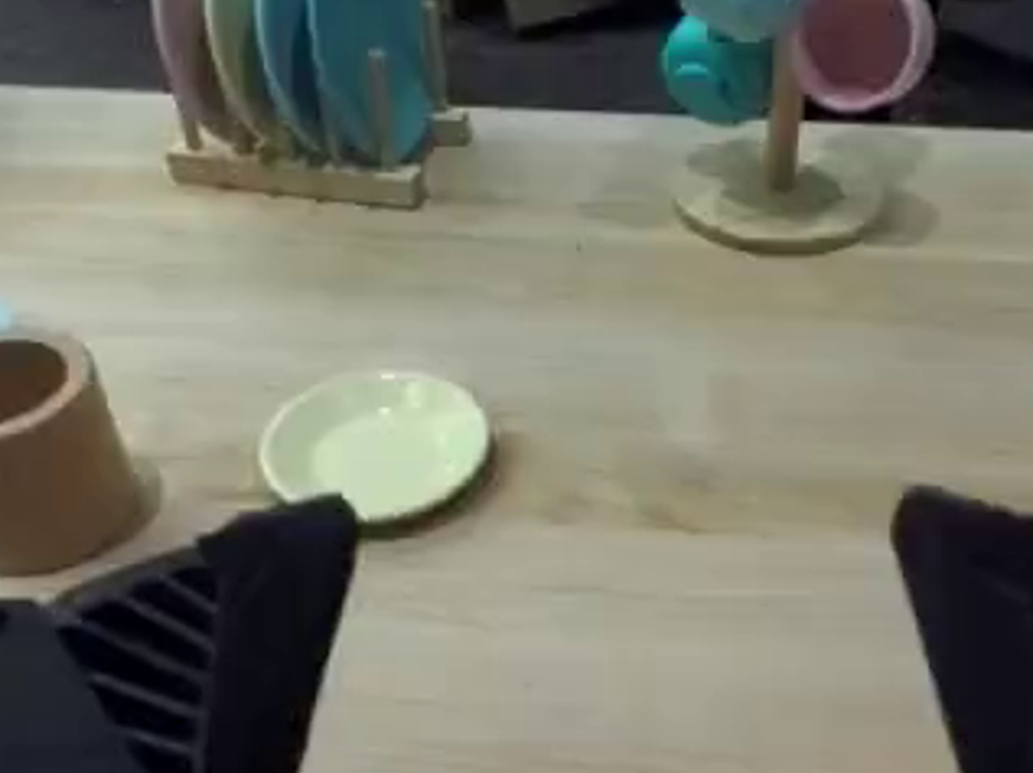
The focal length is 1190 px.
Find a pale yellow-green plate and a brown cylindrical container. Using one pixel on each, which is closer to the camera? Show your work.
Pale yellow-green plate: at (382, 441), depth ≈ 42.9 cm
Brown cylindrical container: at (4, 425), depth ≈ 35.3 cm
Comparison: 35.3 < 42.9
Answer: brown cylindrical container
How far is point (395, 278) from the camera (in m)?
0.519
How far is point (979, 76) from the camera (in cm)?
262.5
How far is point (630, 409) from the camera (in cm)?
45.1
